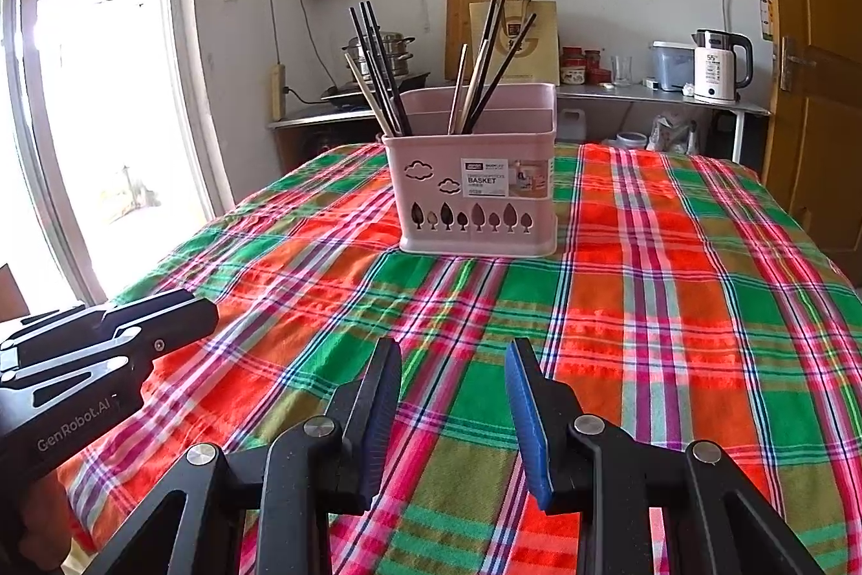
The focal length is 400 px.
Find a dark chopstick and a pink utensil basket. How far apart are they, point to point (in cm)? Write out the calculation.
Dark chopstick: pixel (396, 101), depth ≈ 35.0 cm
Pink utensil basket: pixel (476, 194), depth ≈ 33.3 cm
Gap across the image ≈ 11.6 cm
Depth gap = 35.0 − 33.3 = 1.7 cm
Distance = √(gap across the image² + depth gap²) = √(11.6² + 1.7²) = 11.7 cm
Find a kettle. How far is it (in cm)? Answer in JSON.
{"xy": [716, 83], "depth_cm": 94.6}
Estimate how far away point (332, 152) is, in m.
0.732
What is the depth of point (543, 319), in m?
0.271
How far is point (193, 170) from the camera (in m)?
1.278
